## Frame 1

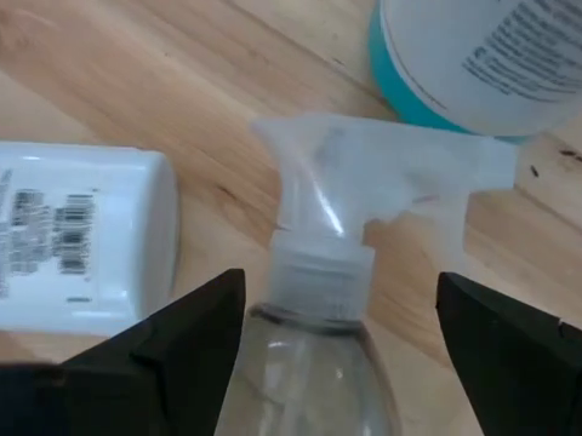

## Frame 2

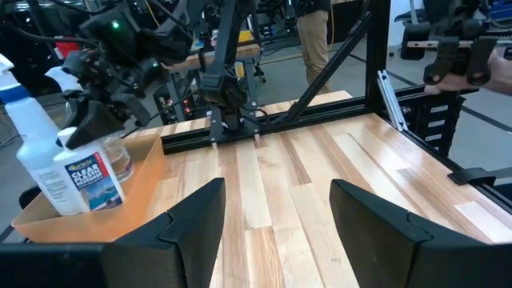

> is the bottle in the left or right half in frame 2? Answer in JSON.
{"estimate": "left"}
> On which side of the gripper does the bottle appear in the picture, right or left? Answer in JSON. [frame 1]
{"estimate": "left"}
